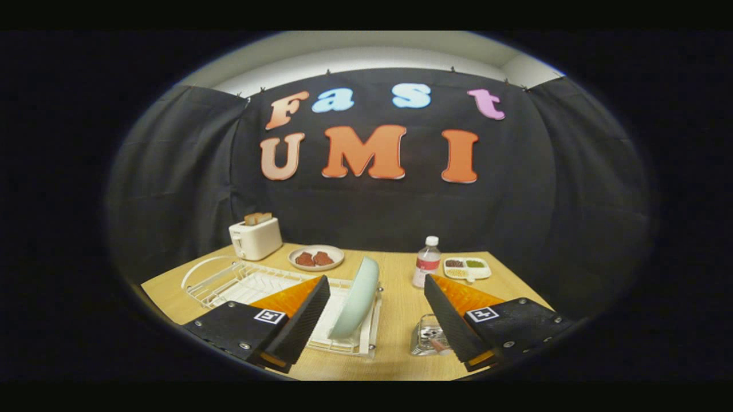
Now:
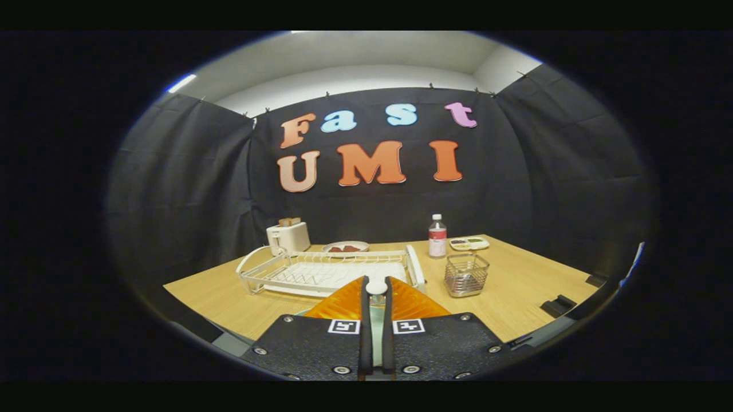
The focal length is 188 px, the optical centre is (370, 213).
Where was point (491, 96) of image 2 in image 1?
[523, 90]
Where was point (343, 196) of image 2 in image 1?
[327, 189]
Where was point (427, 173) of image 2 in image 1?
[433, 169]
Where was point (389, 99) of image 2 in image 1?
[399, 79]
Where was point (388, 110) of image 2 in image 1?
[395, 89]
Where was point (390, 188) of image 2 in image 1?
[384, 184]
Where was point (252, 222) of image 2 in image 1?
[231, 210]
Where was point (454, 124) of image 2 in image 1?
[477, 113]
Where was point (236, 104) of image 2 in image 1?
[233, 86]
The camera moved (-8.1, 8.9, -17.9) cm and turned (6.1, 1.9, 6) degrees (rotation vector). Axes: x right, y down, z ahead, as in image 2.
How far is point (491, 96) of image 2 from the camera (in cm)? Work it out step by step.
In image 1: (523, 90)
Lens distortion: too large to triangulate
Estimated depth ≈ 78.6 cm
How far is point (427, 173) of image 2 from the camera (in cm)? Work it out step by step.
In image 1: (433, 169)
Lens distortion: too large to triangulate
Estimated depth ≈ 90.2 cm
